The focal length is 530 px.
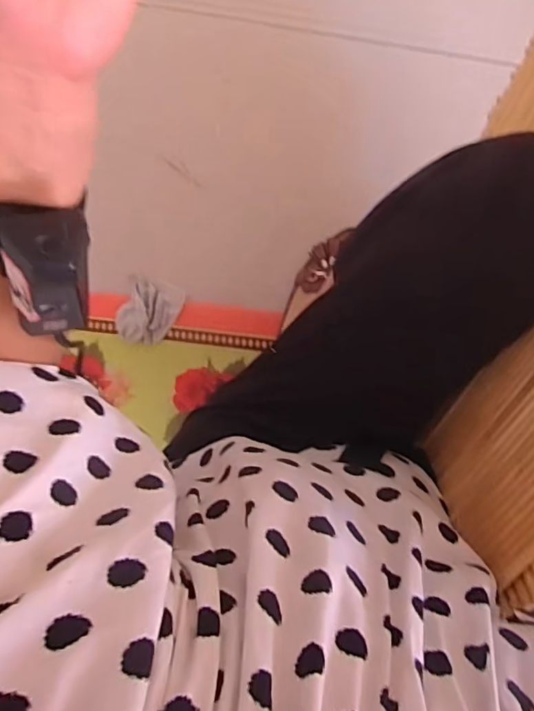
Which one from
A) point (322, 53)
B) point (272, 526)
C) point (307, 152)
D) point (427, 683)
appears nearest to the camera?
point (427, 683)

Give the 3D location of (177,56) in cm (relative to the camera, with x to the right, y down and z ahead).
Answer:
(-12.2, -40.9, 72.7)

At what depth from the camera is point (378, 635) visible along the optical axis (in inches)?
9.72

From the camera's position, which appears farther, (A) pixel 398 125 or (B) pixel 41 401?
(A) pixel 398 125

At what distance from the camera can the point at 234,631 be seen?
0.745ft

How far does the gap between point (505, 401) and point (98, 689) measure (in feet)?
1.212

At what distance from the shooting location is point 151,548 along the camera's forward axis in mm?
245

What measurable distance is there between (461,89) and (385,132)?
11.5 centimetres

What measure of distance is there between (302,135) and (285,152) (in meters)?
0.036

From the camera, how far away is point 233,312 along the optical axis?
0.866 meters

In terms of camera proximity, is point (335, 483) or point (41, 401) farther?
point (335, 483)

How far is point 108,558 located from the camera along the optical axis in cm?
23.1

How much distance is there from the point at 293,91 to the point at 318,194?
0.505 feet

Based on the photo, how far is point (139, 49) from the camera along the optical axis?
27.88 inches

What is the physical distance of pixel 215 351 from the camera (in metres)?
0.823

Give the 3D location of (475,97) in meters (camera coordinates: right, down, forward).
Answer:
(0.272, -0.337, 0.695)

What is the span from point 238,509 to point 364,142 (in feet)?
2.135

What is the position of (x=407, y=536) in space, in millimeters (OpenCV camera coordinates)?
(88, 113, 333)

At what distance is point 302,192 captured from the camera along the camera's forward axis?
85.1cm

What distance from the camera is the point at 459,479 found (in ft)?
1.477

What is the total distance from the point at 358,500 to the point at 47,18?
1.010ft

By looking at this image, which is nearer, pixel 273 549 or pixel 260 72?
pixel 273 549

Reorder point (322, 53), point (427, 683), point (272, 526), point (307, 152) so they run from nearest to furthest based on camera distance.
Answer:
point (427, 683), point (272, 526), point (322, 53), point (307, 152)
